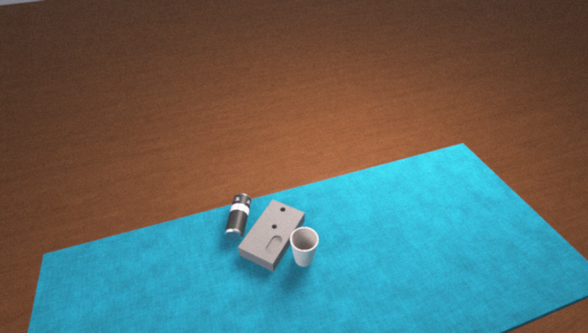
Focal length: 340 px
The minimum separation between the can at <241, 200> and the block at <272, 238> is 1.4 cm.
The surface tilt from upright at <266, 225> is 90 degrees.
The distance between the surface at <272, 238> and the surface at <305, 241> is 8.9 cm.
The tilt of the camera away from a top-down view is 45 degrees.
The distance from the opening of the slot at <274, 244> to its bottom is 0.6 cm.
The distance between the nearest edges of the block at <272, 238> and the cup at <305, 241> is 2.3 cm.
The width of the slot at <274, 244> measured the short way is 2.9 cm.
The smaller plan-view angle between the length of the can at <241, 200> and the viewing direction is 5 degrees.
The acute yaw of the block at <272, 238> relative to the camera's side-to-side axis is 62 degrees.
